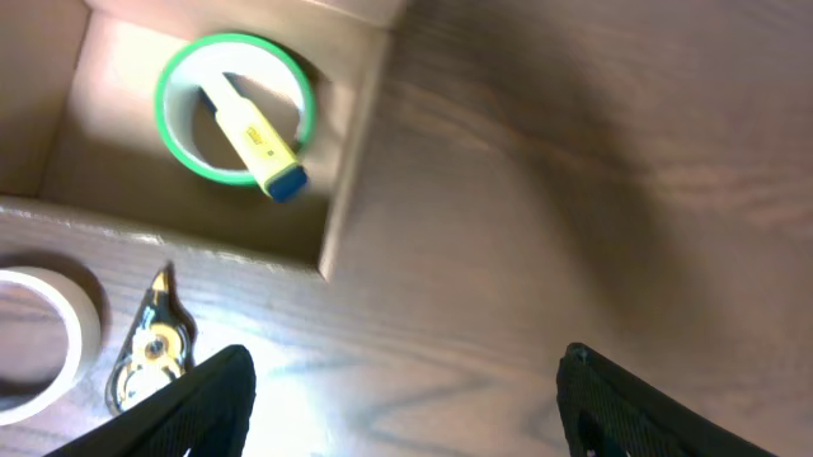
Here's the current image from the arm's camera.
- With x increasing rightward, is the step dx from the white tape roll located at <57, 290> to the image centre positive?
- Yes.
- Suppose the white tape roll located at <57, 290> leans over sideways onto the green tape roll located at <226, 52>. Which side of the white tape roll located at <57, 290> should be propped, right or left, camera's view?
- Right.
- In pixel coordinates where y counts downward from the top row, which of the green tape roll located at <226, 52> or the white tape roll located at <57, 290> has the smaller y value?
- The green tape roll.
